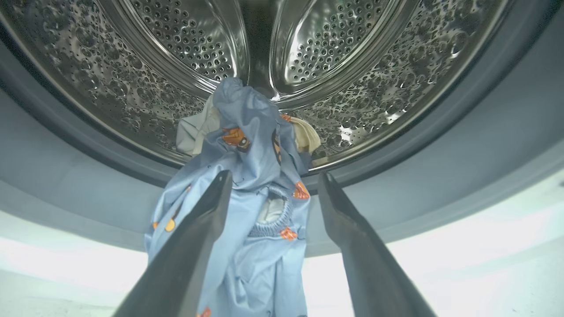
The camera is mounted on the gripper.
Relative to the camera, is the surface at (64, 107) farther off than the surface at (108, 132)? -> no
Where along the depth axis is the surface at (154, 164), counting from the camera? Round it. -> About 23 cm.
The surface at (64, 107) is how far from the surface at (108, 132)? Round it. -> About 4 cm, straight-line.
